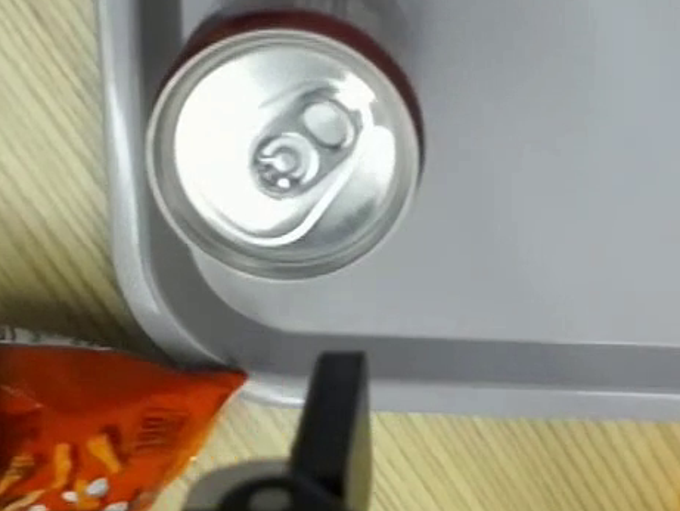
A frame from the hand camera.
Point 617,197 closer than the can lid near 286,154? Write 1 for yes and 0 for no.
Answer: 0
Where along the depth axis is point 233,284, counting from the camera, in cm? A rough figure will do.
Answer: It's roughly 35 centimetres from the lens.
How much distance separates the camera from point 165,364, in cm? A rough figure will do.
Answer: Depth: 37 centimetres.
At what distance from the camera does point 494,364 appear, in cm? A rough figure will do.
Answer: 35 centimetres from the camera.
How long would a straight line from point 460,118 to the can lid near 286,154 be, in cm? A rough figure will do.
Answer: 12 centimetres or so.
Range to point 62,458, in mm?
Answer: The depth is 312 millimetres.
